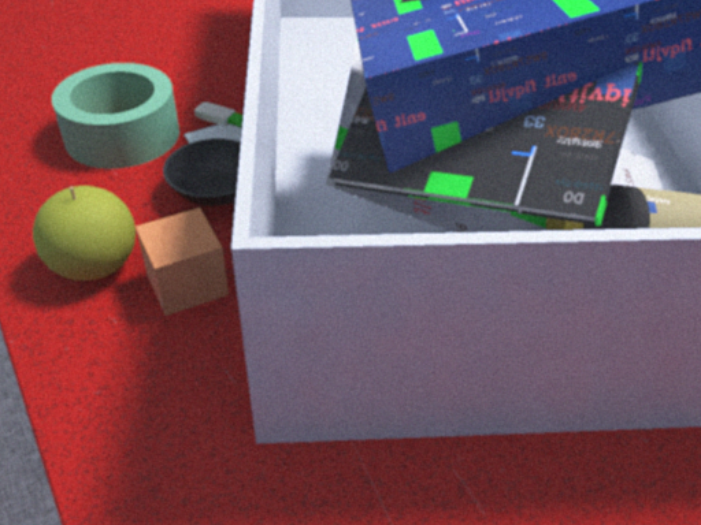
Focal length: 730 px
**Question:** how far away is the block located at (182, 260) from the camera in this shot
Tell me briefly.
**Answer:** Relative to the camera, the block located at (182, 260) sits at a depth of 51.2 centimeters.

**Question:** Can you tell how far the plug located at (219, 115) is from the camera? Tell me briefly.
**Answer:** The distance from the camera to the plug located at (219, 115) is 71.3 centimeters.

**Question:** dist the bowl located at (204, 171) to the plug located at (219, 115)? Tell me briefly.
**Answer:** From the bowl located at (204, 171) to the plug located at (219, 115) it is 8.6 centimeters.

